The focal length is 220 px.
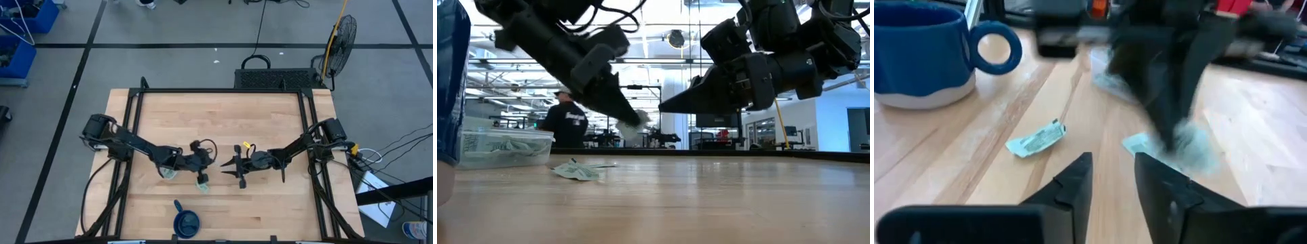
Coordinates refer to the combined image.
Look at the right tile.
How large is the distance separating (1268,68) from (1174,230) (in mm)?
576

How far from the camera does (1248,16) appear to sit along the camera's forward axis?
0.148m

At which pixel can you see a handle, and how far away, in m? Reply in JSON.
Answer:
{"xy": [1015, 52], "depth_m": 0.275}

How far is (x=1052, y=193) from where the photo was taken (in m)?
0.065

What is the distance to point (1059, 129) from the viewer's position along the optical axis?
0.226 m

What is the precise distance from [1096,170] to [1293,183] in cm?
21.0

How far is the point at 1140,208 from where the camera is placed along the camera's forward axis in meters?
0.180

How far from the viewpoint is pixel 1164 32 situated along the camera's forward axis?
0.461 ft

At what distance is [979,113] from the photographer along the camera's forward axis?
24.4 cm

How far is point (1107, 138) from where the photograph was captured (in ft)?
0.793

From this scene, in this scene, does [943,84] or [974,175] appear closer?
[974,175]

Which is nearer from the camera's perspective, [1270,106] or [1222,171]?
[1222,171]

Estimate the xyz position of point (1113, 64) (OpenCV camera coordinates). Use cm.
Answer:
(1.5, -4.2, 15.5)

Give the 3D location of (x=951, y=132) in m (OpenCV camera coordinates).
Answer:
(-0.139, 0.009, 0.216)

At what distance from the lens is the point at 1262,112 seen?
340mm

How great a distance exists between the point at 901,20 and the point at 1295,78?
70.6cm

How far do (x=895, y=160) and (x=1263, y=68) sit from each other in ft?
2.104

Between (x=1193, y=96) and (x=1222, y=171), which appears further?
(x=1222, y=171)
